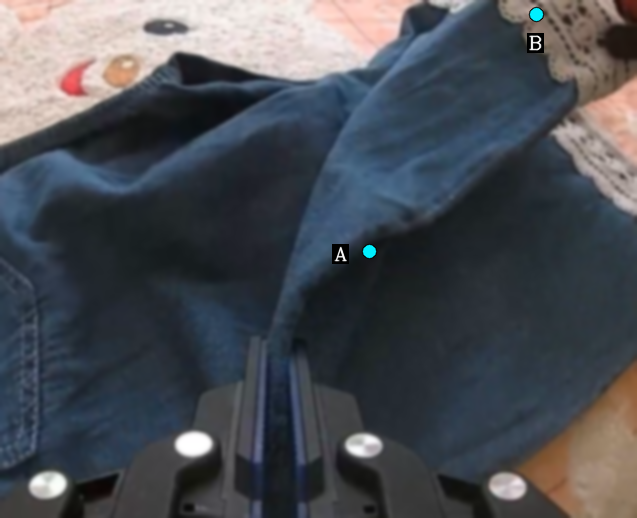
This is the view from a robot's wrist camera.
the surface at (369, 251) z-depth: 6 inches
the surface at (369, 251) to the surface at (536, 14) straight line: 6 inches
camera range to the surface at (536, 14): 7 inches
